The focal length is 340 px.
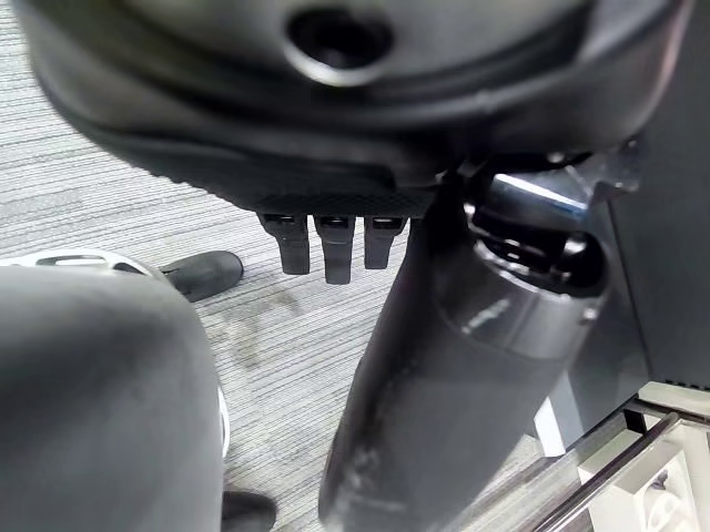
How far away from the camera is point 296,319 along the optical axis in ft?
2.059

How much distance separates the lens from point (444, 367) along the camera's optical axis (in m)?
0.089

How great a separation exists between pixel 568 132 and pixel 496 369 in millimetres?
54

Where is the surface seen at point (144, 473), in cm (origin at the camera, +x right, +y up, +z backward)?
(-9.5, -8.1, -13.9)

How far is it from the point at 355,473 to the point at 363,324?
574mm

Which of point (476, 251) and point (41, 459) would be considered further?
point (41, 459)

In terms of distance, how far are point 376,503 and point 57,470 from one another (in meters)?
0.105

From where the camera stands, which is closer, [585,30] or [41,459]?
[585,30]

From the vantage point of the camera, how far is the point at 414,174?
6.8 cm

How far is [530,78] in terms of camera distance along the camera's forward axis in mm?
49

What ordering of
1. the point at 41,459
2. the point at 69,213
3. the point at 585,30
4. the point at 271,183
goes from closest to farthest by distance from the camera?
the point at 585,30 → the point at 271,183 → the point at 41,459 → the point at 69,213

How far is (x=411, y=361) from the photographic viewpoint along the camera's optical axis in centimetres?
9.3

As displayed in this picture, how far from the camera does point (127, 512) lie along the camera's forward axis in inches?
5.09

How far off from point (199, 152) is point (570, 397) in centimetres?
78.8

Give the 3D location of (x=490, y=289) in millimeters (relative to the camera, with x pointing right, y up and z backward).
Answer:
(27, -2, -78)

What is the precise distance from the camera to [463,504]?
0.339 feet

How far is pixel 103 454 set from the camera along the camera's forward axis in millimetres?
125

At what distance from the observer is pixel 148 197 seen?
53.5cm

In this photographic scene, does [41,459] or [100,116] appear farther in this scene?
[41,459]

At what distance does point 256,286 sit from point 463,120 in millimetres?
588

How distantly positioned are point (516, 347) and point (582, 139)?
1.78 inches

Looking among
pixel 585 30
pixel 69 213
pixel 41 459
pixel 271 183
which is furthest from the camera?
pixel 69 213

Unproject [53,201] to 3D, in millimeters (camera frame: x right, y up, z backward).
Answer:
(-470, 115, -493)
